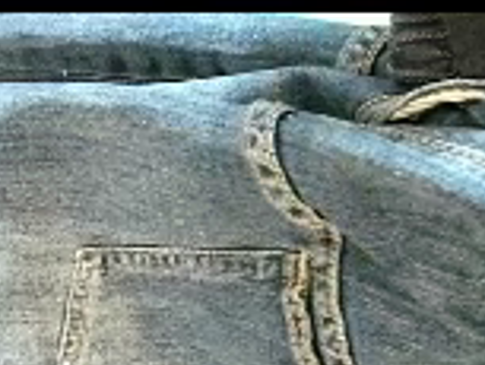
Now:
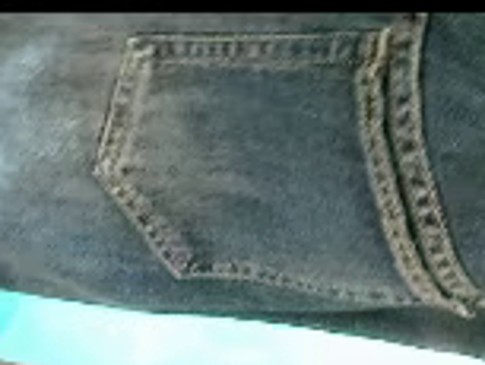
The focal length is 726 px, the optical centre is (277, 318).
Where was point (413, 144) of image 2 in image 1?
[344, 363]
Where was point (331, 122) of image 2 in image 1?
[267, 333]
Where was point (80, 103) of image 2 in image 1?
[37, 311]
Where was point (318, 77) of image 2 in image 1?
[250, 291]
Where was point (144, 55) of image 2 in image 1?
[92, 264]
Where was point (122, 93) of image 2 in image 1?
[75, 300]
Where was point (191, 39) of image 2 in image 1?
[134, 250]
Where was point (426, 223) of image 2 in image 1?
out of view
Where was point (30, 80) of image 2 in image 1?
out of view
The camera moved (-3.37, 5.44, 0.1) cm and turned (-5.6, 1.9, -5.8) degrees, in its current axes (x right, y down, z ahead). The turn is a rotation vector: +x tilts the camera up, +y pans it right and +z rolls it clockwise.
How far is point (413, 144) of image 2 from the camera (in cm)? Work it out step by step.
Match in image 1: (344, 363)
Lens distortion: small
Without the rotation = (344, 363) rotated by (5.6, -1.9, 5.8) degrees = (318, 297)
Disparity in y = 297 − 144 = 153 px
Pixels from centre = 297 − 318 = -21 px
Depth = (focal length × move down − pixels from centre × move ahead) / disparity = (726 × 5.44 − (-21) × 0.1) / 153 = (3949.44 − (-2.1)) / 153 = 3951.54 / 153 = 25.8 cm
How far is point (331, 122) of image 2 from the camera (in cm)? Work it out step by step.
Match in image 1: (267, 333)
Lens distortion: small
Without the rotation = (267, 333) rotated by (5.6, -1.9, 5.8) degrees = (245, 260)
Disparity in y = 260 − 122 = 138 px
Pixels from centre = 260 − 318 = -58 px
Depth = (focal length × move down − pixels from centre × move ahead) / disparity = (726 × 5.44 − (-58) × 0.1) / 138 = (3949.44 − (-5.8)) / 138 = 3955.24 / 138 = 28.7 cm
